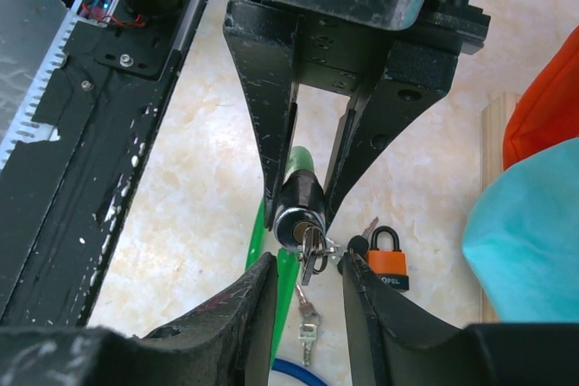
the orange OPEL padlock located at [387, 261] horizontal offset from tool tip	7.3 cm right.
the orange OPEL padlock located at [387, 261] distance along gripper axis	13.5 cm.
